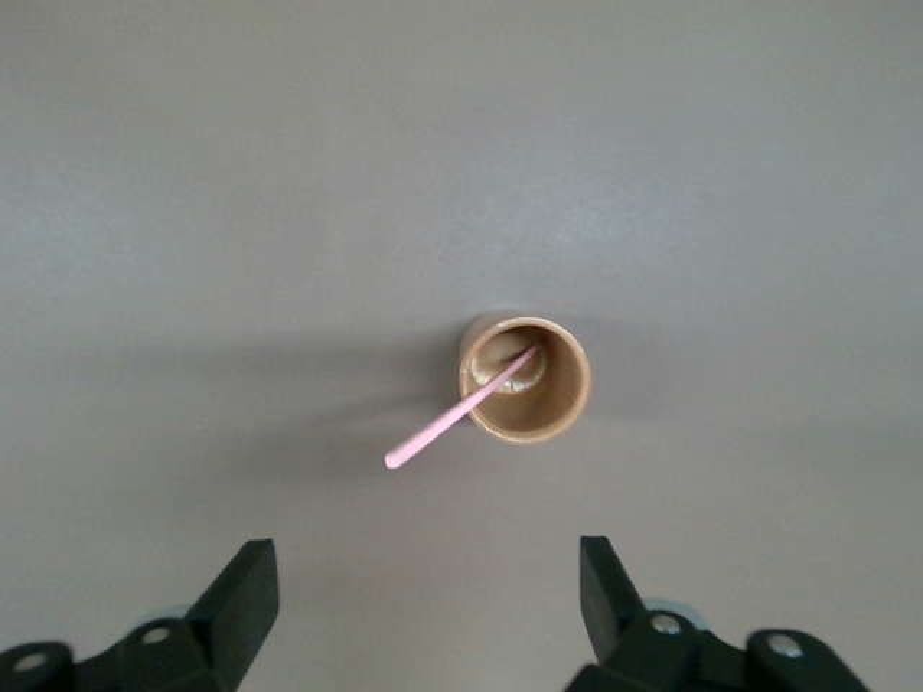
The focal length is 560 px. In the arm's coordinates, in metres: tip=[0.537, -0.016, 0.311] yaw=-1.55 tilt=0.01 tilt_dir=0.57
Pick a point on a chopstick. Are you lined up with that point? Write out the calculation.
Chopstick: pixel (453, 413)
Going straight down, the gripper lands at: (444, 430)
Error right in the picture ≈ 0.005 m
Error up in the picture ≈ 0.007 m
Picture right, in the arm's axes = (cos(yaw), sin(yaw)) = (cos(-1.55), sin(-1.55)) = (0.021, -1.000)
Picture up, in the arm's axes = (-sin(yaw), cos(yaw)) = (1.000, 0.021)
Move = error right × picture right + error up × picture up = 0.005 × (0.021, -1.000) + 0.007 × (1.000, 0.021) = (0.007, -0.005) m
Goal = tip + move = (0.537, -0.016) + (0.007, -0.005) = (0.544, -0.021) m
Length of the move = √(0.007² + (-0.005)²) = 0.009 m
Lined up (within 0.02 m)? 0.009 < 0.02, so yes
